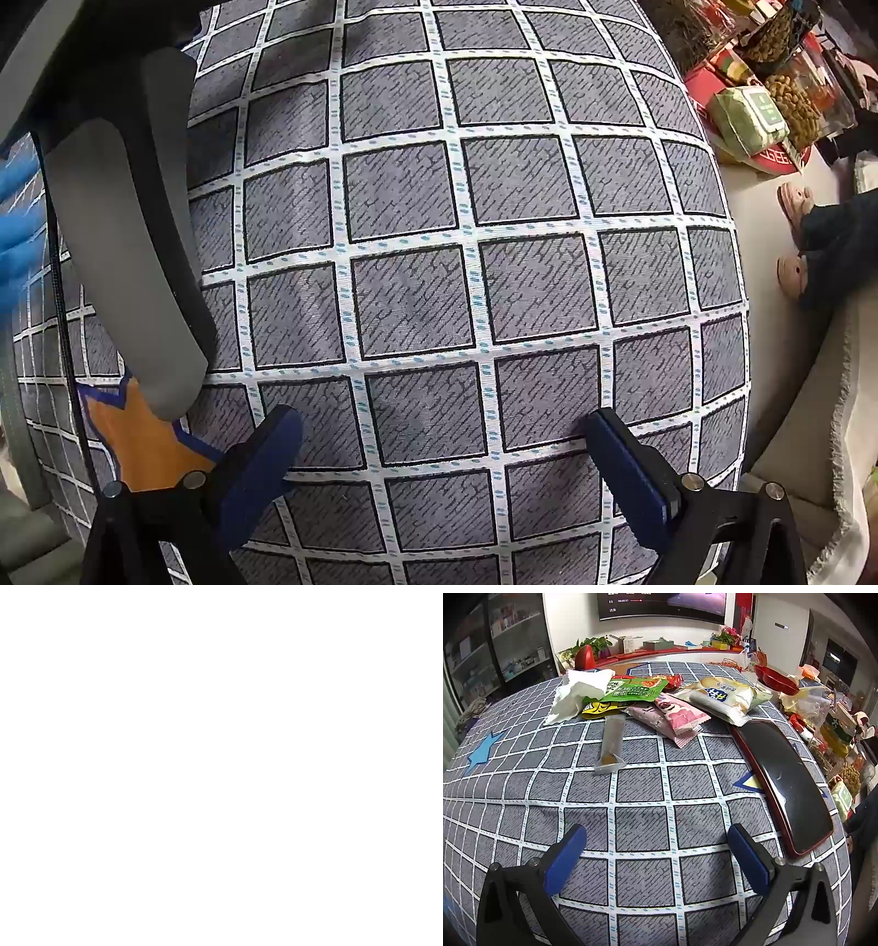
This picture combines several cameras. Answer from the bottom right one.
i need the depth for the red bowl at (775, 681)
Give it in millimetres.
About 315 mm.
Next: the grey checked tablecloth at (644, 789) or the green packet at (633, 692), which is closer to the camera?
The grey checked tablecloth.
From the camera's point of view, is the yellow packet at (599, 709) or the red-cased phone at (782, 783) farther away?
The yellow packet.
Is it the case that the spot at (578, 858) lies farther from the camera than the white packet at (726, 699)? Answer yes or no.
No.
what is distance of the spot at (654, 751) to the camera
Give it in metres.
About 0.141 m.
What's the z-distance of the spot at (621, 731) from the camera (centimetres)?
About 15.4 cm.
